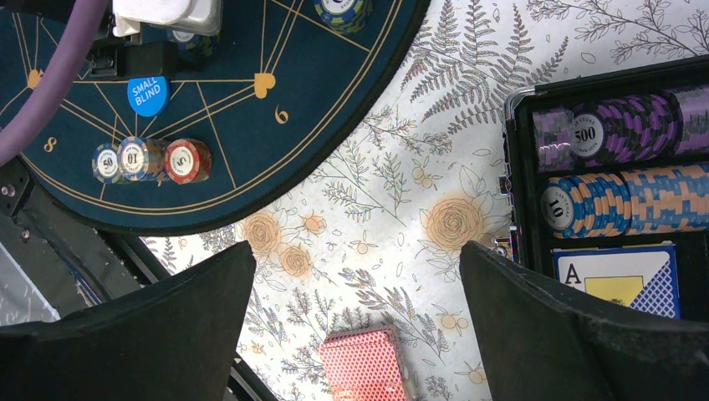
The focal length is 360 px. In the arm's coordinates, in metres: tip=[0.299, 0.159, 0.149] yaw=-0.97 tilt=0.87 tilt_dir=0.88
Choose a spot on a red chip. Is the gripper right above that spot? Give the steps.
Red chip: at (188, 156)
Spot straight below the gripper: (416, 219)
Gap right in the picture: about -0.202 m
Gap up in the picture: about 0.054 m
Picture right, in the arm's axes = (cos(yaw), sin(yaw)) = (cos(-0.97), sin(-0.97)) = (0.565, -0.825)
Picture up, in the arm's axes = (-sin(yaw), cos(yaw)) = (0.825, 0.565)
Move = gap right * picture right + gap up * picture up = -0.202 * (0.565, -0.825) + 0.054 * (0.825, 0.565) = (-0.070, 0.197) m
Target = tip + move = (0.299, 0.159) + (-0.070, 0.197) = (0.229, 0.356) m
Length of the move = sqrt((-0.070)^2 + 0.197^2) = 0.209 m
Lined up (within 0.02 m)? 0.209 >= 0.02, so no
